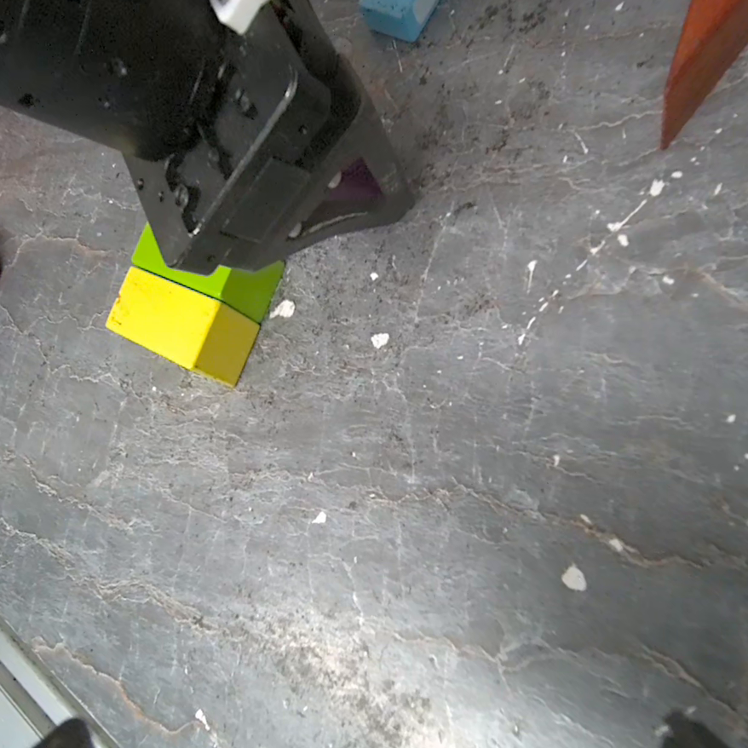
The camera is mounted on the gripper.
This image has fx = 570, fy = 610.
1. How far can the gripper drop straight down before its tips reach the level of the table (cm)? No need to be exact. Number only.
11
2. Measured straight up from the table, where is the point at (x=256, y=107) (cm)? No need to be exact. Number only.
10
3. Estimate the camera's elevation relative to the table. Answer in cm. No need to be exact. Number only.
20
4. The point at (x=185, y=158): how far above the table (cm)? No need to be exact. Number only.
10
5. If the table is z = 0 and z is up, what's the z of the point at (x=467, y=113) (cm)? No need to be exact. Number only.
0
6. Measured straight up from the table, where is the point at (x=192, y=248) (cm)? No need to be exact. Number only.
9
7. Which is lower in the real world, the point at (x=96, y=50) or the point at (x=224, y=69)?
point at (x=224, y=69)
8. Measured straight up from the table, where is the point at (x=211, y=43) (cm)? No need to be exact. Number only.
11
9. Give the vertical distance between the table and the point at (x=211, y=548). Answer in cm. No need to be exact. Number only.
0
